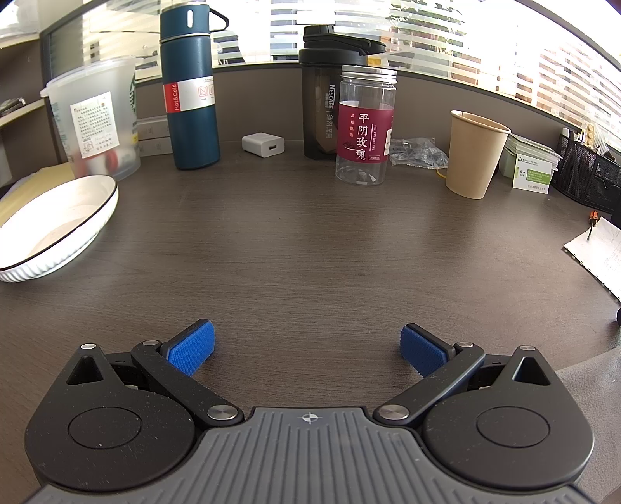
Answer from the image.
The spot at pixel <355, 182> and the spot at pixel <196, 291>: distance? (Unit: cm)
21.4
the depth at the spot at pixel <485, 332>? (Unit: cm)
15.9
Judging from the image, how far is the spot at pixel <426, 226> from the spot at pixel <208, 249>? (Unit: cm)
19.5
